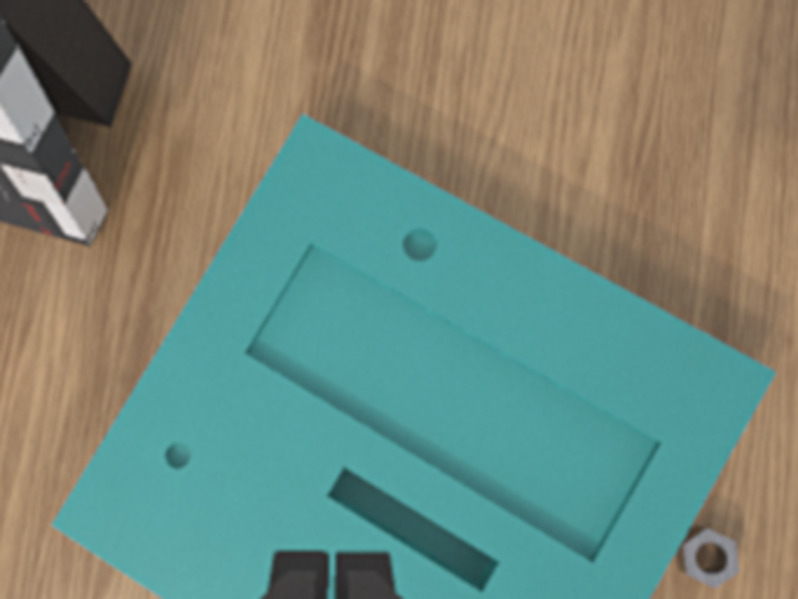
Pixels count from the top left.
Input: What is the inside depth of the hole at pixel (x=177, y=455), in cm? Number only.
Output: 0.4
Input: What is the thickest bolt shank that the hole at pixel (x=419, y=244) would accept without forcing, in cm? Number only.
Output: 1.3
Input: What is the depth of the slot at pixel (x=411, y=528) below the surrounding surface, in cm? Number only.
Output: 1.8
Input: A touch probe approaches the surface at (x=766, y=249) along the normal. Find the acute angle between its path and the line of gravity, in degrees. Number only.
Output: 0
